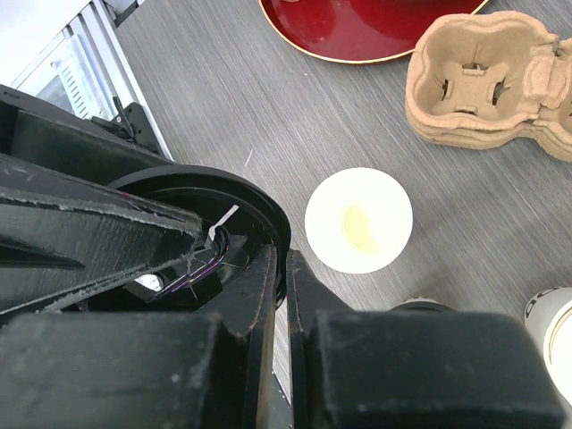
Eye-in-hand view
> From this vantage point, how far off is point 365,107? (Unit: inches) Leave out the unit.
15.8
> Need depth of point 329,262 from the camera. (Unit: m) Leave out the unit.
0.297
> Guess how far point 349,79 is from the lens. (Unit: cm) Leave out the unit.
41.1
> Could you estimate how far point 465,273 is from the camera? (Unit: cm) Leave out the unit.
35.6
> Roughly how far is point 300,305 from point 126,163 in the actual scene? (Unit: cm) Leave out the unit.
10.7
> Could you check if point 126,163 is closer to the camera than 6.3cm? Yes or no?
no
